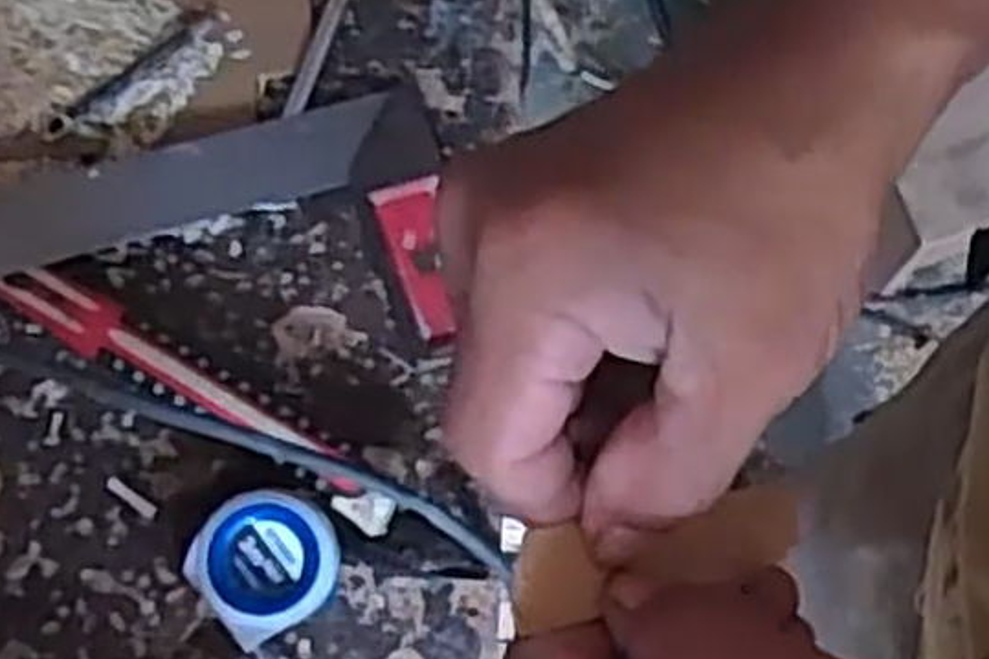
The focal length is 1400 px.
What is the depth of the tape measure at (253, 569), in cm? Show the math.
Edges: (207, 609), (328, 516)
Real size ≈ 5.9 cm
Size in the image = sqrt((328 - 207)^2 + (609 - 516)^2) = 153 px
Depth = focal length * real size / size in the image = 1400 * 5.9 / 153 = 54.0 cm
